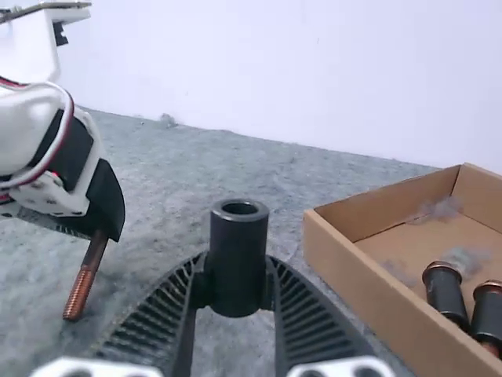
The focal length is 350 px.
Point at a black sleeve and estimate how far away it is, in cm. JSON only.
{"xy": [237, 254], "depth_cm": 11.2}
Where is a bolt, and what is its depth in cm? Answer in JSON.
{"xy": [85, 276], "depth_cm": 20.1}
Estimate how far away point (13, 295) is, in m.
0.224
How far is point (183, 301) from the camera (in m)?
0.100
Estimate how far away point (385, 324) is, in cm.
18.5
